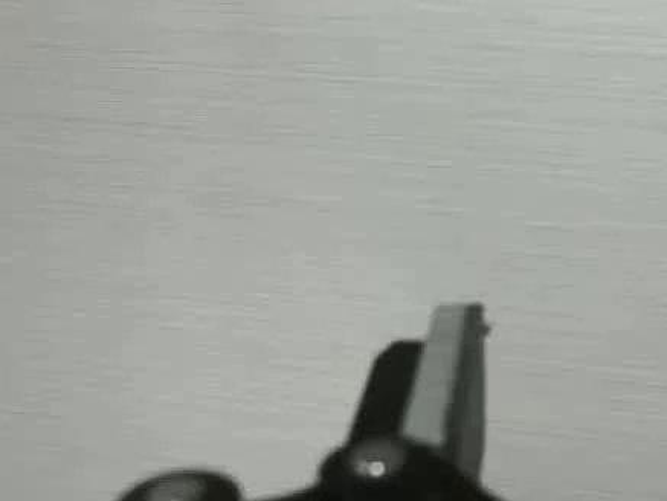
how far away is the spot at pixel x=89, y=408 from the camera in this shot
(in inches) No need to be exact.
30 in
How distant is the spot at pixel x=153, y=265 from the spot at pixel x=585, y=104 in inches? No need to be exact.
11 in
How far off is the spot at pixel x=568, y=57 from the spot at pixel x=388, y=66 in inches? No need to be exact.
4 in
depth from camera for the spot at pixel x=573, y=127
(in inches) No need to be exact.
23 in
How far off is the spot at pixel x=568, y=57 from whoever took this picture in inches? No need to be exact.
23 in
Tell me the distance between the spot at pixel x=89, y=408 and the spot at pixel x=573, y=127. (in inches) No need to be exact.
15 in
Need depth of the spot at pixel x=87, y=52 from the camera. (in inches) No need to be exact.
27 in
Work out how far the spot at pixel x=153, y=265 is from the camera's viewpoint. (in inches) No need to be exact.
28 in
